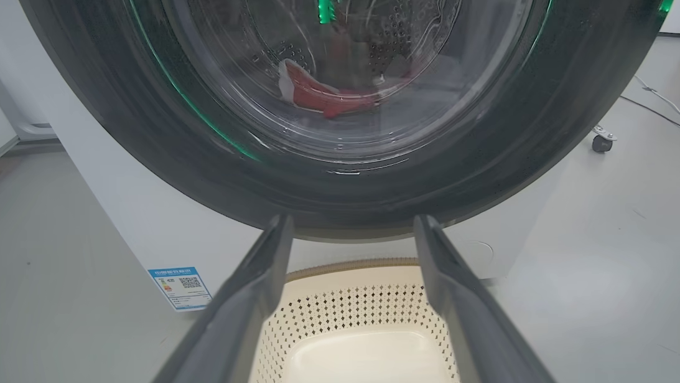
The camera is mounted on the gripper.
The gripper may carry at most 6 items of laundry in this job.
Is the gap between the camera and the spot at (203, 132) smaller than 20 centimetres?
No.
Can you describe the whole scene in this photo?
A white front-loading washing machine with a large, dark-rimmed round door stands on a pale floor, and something red and white is visible behind the glass. A cream basket with small holes sits in front of it, and two gray gripper fingers reach in from the bottom of the view.
Assess if the caster wheel seen at (601, 142) is at a larger distance from the camera than the red clothes seen at (334, 97).
Yes.
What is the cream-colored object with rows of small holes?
It is a plastic basket.
Compute the depth of the blue label sticker seen at (179, 287) in camera coordinates. (Unit: cm) Number only.
45.2
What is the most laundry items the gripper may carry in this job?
6 items
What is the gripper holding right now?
The gripper is open and doesn't appear to be holding anything.
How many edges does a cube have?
Twelve edges
